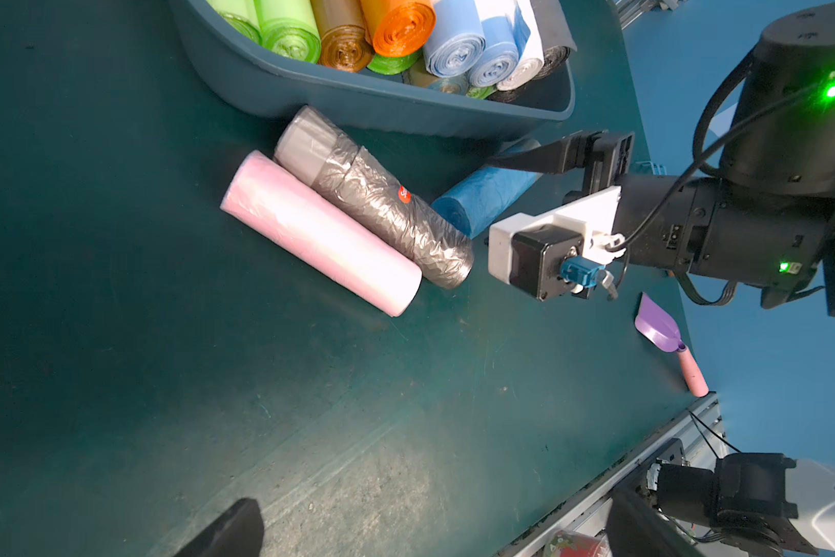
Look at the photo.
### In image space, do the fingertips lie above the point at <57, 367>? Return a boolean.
false

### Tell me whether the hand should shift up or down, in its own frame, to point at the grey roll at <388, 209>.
up

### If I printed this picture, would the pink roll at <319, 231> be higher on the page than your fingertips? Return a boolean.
true

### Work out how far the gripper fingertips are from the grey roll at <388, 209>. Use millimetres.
181 mm

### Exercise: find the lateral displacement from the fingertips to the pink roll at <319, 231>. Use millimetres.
68 mm left

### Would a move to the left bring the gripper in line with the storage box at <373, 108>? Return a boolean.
true

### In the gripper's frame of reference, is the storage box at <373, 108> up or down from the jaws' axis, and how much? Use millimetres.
95 mm up

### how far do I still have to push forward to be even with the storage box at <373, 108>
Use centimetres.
20.6 cm

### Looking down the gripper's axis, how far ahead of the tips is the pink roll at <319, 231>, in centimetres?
14.3 cm

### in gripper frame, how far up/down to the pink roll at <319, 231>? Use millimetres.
32 mm up

